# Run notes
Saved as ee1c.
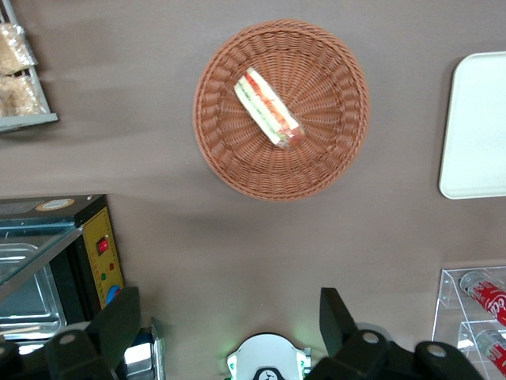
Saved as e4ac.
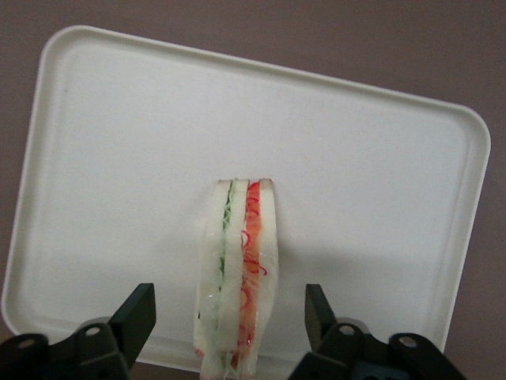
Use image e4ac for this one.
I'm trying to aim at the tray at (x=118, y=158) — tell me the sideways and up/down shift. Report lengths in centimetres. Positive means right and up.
(-10.3, +6.5)
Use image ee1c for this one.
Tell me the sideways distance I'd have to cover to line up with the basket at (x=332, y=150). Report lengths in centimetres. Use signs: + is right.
+15.6
